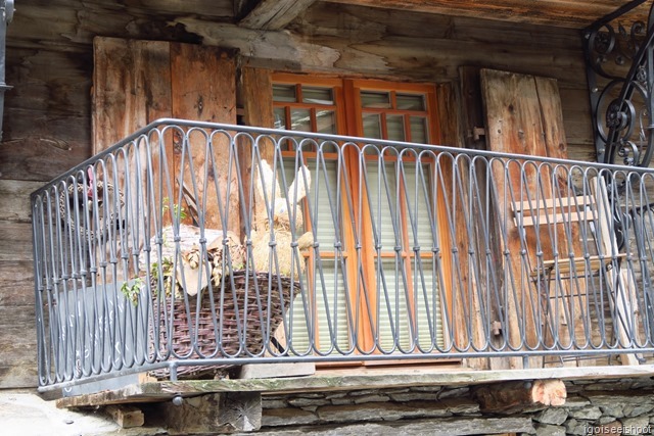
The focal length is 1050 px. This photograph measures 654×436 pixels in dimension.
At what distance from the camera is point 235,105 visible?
227 inches

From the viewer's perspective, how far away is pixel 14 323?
204 inches

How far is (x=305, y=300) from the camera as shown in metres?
4.54

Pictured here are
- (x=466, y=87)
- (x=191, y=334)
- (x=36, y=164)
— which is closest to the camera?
(x=191, y=334)

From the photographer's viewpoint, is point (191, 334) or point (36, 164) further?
point (36, 164)

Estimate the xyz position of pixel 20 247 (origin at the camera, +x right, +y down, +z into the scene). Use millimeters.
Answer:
(-1533, 148, 5277)

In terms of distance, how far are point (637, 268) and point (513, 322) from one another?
4.19 ft

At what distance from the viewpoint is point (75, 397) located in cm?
481

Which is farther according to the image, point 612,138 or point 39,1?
point 612,138

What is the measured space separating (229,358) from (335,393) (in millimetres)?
1220

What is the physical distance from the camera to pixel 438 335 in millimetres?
6254

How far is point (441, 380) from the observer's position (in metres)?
4.86

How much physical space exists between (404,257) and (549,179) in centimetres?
109

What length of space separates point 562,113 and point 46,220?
333cm

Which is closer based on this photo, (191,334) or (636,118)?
(191,334)

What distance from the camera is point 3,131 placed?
5309 mm

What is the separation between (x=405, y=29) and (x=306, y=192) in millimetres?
2054

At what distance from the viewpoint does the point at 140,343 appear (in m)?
4.44

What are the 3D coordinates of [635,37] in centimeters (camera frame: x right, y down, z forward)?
(198, -116, 677)

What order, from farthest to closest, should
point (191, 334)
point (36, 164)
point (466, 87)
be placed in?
point (466, 87)
point (36, 164)
point (191, 334)

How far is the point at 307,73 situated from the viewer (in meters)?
6.16

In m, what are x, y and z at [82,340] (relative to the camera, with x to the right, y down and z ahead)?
(-1.09, 0.54, 4.68)

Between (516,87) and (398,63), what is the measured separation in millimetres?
761
